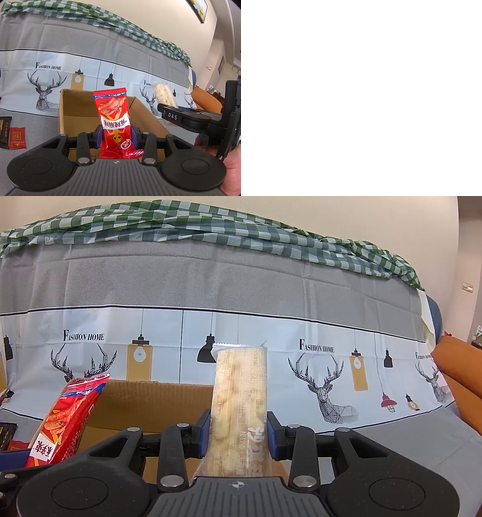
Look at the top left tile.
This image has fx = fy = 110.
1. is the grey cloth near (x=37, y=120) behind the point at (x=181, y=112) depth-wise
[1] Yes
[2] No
1
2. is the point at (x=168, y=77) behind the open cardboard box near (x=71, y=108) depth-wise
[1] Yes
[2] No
1
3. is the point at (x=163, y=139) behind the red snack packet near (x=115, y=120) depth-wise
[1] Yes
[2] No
2
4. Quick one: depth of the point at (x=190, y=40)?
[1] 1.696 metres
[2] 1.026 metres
2
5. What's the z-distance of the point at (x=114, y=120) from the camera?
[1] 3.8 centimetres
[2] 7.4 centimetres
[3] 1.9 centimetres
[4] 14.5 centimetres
4
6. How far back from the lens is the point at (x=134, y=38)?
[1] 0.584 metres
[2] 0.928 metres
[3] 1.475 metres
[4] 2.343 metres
1
